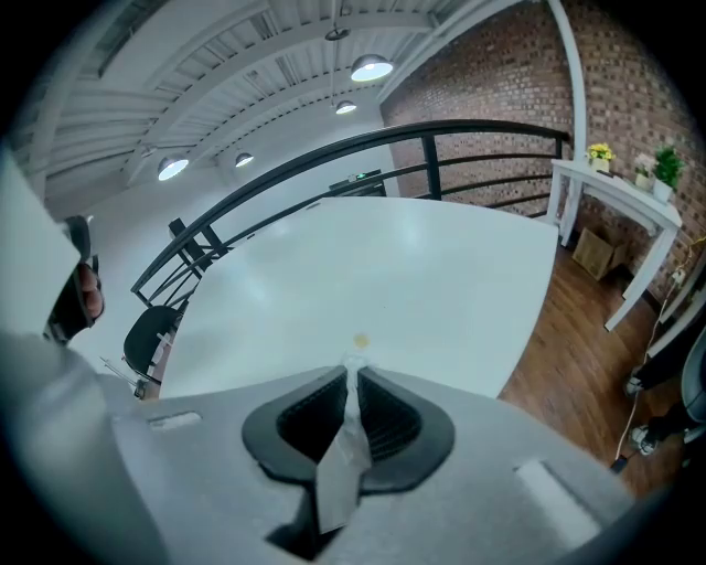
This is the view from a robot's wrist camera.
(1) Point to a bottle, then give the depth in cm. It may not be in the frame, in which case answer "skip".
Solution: skip
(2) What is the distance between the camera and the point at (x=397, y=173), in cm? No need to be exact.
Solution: 80
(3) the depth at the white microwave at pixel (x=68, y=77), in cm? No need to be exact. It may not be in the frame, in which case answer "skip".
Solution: skip
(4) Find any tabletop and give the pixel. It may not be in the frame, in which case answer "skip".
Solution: (x=419, y=276)
